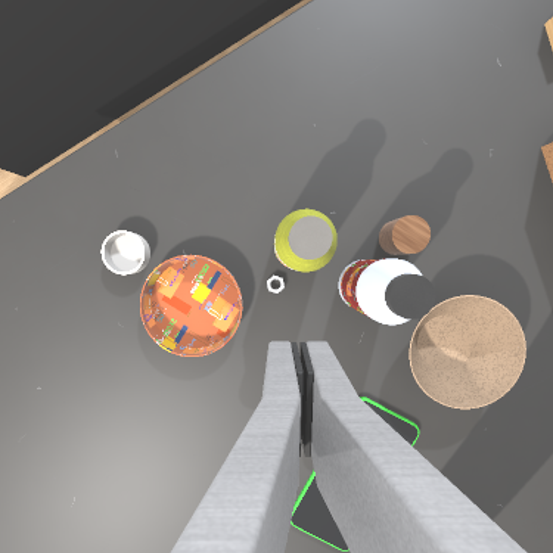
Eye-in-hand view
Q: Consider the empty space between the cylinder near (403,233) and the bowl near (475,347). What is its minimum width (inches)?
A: 1.9
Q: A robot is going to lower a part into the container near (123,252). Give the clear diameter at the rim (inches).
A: 1.5
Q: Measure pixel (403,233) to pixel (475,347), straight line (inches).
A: 5.8
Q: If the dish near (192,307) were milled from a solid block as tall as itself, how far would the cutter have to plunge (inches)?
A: 1.0
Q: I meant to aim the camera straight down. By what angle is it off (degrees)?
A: 2
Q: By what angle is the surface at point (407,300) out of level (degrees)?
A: 0
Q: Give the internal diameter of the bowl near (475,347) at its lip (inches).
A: 4.0
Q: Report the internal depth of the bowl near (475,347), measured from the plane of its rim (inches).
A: 2.0
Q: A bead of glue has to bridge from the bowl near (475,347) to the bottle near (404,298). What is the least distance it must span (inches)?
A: 0.9
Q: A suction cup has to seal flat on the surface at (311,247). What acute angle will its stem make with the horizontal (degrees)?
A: 90
